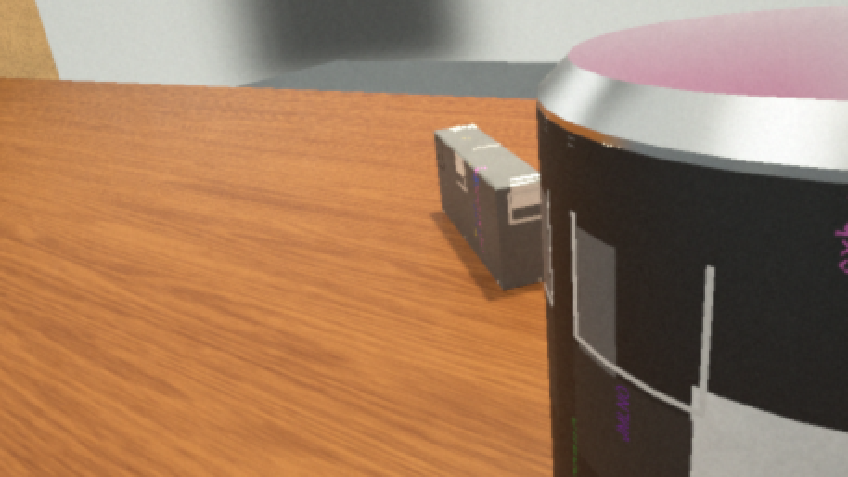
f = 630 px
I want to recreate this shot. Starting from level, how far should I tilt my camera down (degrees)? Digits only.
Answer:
24
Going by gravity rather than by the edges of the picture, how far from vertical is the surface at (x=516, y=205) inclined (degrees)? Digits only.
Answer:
0
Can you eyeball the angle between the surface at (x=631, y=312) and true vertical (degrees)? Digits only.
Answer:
0
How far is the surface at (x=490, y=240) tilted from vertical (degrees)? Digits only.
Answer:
0
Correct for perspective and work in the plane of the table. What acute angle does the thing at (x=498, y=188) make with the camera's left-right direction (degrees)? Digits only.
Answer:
77
